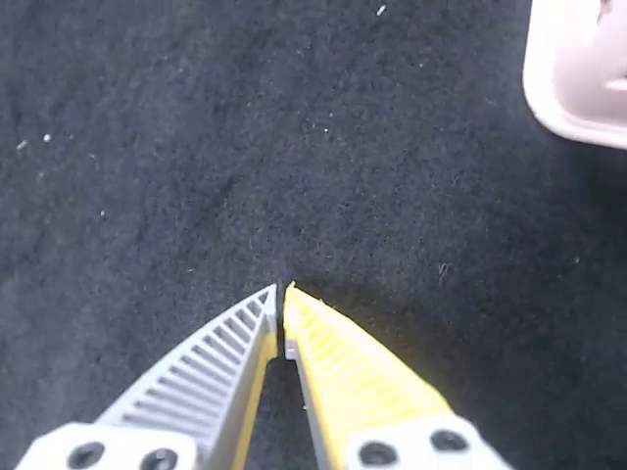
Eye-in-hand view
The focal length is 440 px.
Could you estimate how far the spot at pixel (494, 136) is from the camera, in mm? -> Somewhere near 140 mm.
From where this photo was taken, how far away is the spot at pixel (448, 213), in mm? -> Around 138 mm.
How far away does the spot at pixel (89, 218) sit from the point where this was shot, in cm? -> 13.5 cm, roughly.
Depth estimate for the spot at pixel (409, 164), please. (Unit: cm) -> Roughly 13.9 cm.
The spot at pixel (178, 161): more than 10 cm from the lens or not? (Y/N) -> Y.
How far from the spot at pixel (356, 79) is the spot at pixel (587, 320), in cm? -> It comes to 10.3 cm.
